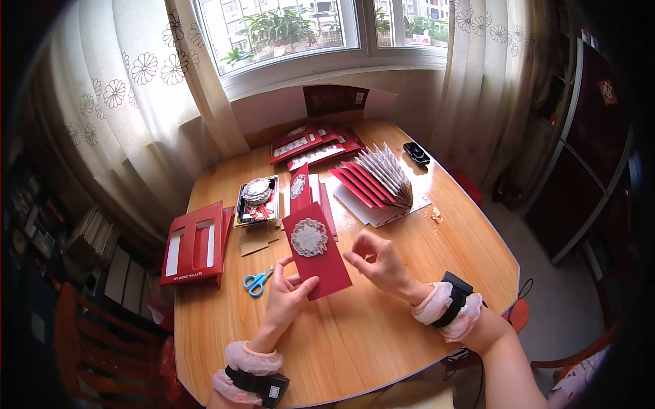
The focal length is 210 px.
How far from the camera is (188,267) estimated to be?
0.41m

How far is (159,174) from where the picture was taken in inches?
27.06

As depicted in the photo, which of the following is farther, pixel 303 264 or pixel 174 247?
pixel 174 247

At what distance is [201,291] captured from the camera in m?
0.43

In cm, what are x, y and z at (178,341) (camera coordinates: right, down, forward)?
(-34.3, 32.4, 32.3)

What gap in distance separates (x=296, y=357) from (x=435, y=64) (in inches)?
48.14

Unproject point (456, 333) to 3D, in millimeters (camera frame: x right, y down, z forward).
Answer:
(219, 213, 245)

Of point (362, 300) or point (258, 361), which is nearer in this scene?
point (258, 361)

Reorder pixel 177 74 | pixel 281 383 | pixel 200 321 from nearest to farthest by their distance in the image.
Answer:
pixel 281 383 → pixel 200 321 → pixel 177 74

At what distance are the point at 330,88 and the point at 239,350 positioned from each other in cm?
82.6

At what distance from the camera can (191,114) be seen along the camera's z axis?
0.61m

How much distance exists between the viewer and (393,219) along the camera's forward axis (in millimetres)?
491

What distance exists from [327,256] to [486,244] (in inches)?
15.42

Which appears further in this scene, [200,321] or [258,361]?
[200,321]

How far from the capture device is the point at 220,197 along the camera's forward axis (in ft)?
2.08

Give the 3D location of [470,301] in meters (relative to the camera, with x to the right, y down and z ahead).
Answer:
(0.247, 0.165, 0.262)

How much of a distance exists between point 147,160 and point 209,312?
0.67 metres

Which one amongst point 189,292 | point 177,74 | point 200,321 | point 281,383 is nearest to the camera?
point 281,383

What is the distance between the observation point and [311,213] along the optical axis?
0.41m

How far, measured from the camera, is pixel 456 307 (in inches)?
10.48

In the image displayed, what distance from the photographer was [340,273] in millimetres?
360

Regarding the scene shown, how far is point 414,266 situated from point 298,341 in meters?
0.28

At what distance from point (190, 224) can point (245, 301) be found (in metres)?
0.27
